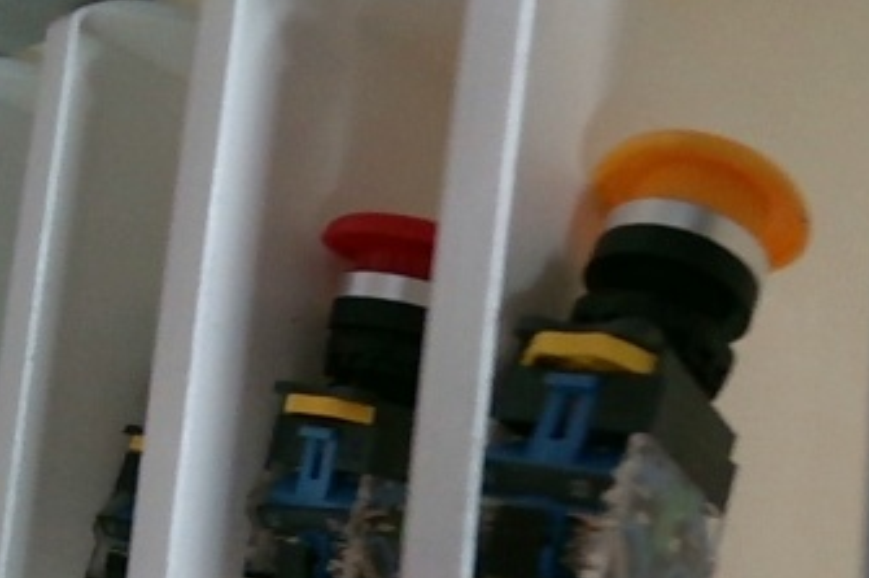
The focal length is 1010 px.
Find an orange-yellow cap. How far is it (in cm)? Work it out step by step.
Location: (696, 167)
Edge pixels: (607, 154), (808, 223)
Size in the image = sqrt((808 - 607)^2 + (223 - 154)^2) = 213 px
Actual size: about 3.7 cm
Distance = focal length * actual size / size in the image = 1010 * 3.7 / 213 = 17.5 cm
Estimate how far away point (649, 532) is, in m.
0.152
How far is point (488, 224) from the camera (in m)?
0.143
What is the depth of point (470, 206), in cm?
14.4
